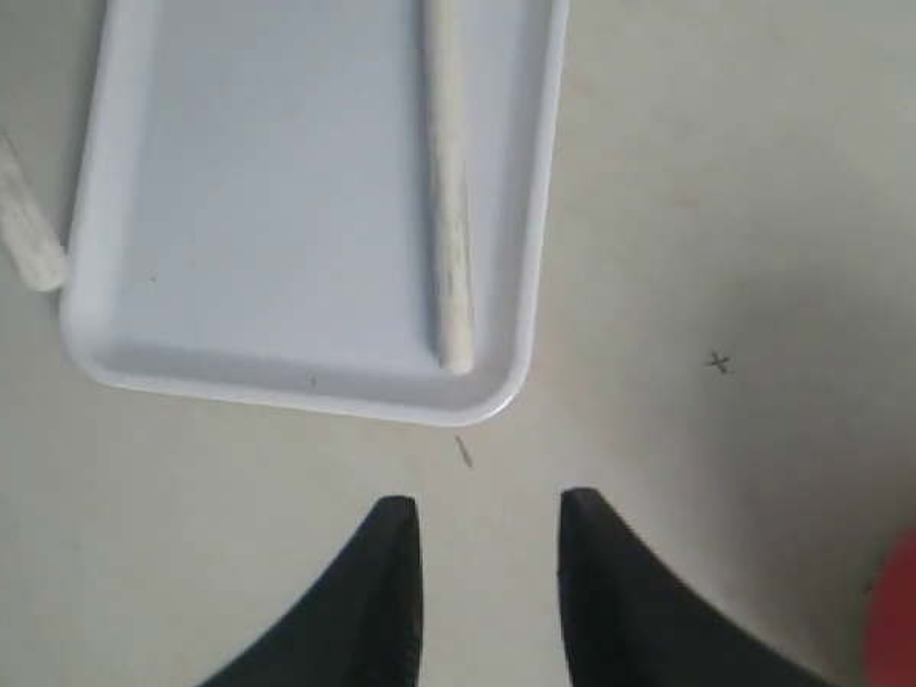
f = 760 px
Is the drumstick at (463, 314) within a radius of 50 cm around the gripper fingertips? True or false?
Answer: true
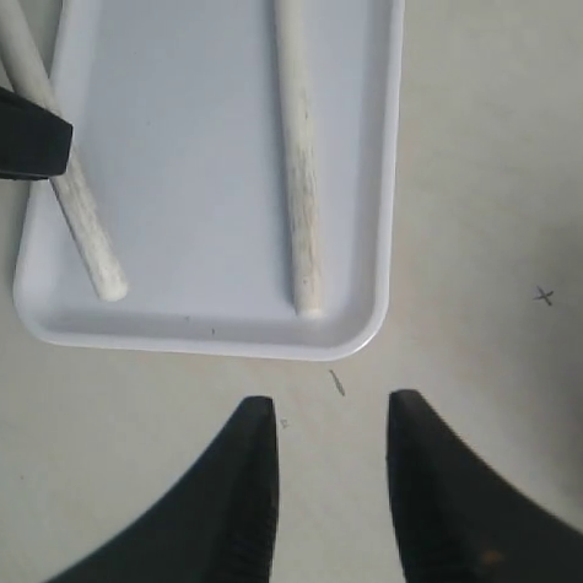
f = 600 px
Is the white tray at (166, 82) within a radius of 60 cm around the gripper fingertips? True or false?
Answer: true
